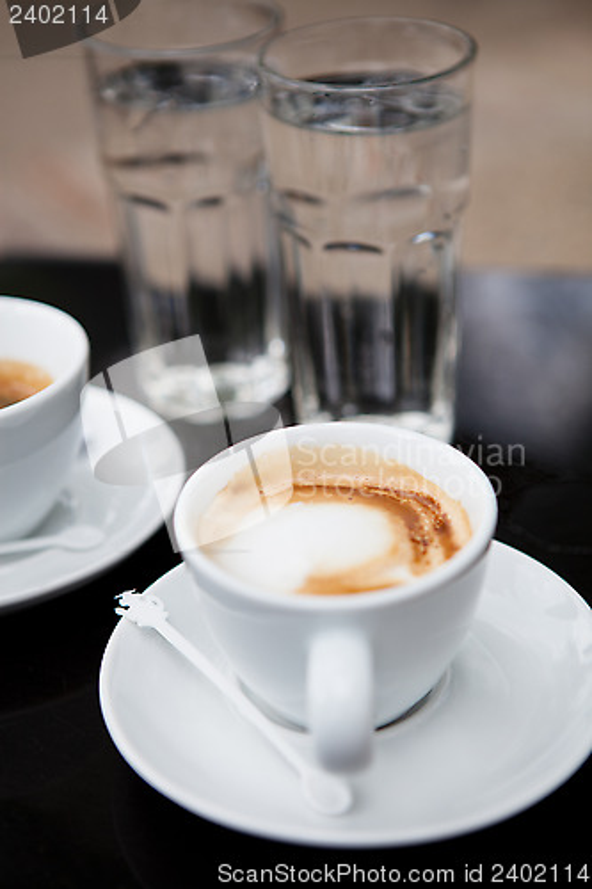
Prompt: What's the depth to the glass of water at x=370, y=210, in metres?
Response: Its depth is about 0.654 metres.

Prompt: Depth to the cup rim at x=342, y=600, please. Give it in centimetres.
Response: Somewhere near 46.3 centimetres.

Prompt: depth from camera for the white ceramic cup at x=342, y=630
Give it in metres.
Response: It's roughly 0.466 metres from the lens.

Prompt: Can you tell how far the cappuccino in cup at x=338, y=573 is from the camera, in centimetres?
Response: 50.4 centimetres.

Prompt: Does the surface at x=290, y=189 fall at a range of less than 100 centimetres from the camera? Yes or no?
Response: Yes.

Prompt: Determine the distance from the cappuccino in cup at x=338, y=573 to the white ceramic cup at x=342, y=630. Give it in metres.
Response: Around 0.040 metres.

